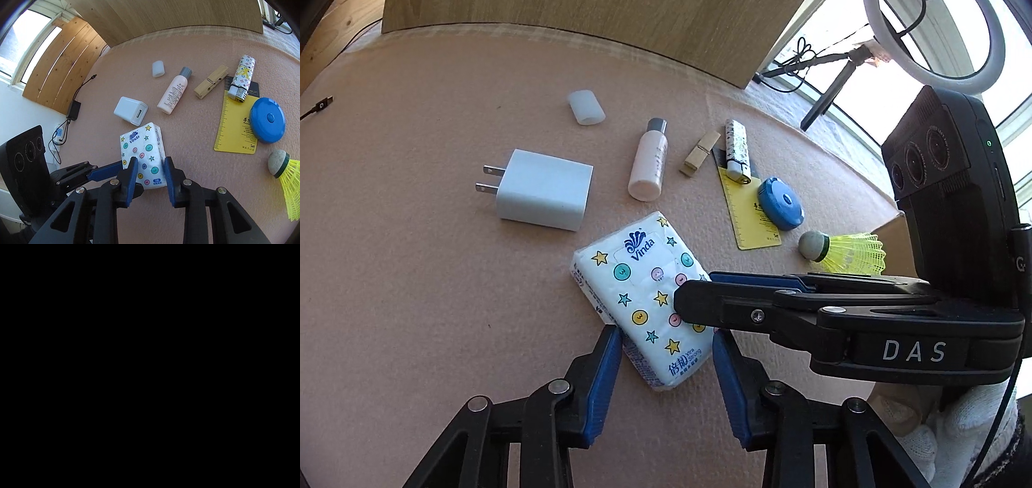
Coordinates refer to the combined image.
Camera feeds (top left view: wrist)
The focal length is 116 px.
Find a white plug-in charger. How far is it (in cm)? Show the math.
Location: (130, 111)
Opposite edges: (125, 120), (135, 100)
Span in pixels = √((135 - 125)² + (120 - 100)²) = 22 px
Real span ≈ 3.4 cm
Depth = focal length · real span / span in pixels = 116 · 3.4 / 22 = 17.9 cm
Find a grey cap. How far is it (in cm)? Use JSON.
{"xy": [186, 72], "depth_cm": 13.9}
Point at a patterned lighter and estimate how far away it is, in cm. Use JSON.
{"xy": [242, 79], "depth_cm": 9.6}
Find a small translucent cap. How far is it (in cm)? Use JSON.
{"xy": [158, 68], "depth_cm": 17.6}
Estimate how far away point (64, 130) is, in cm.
40.8
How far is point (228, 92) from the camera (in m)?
0.106
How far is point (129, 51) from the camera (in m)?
0.280
